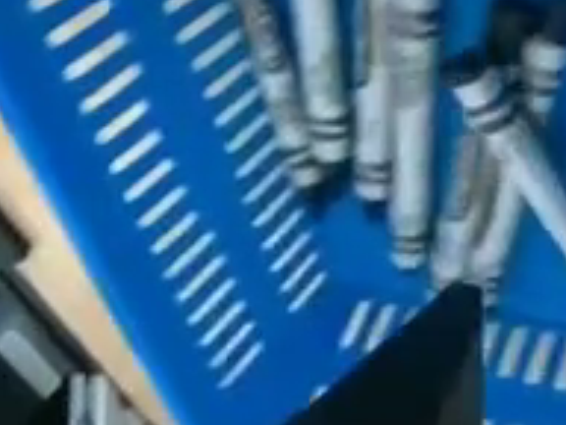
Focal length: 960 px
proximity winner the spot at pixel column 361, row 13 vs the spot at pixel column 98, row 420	spot at pixel column 361, row 13
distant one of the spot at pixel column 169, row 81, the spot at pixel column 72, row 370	spot at pixel column 72, row 370
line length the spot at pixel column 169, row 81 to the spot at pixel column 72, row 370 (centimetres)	20.4
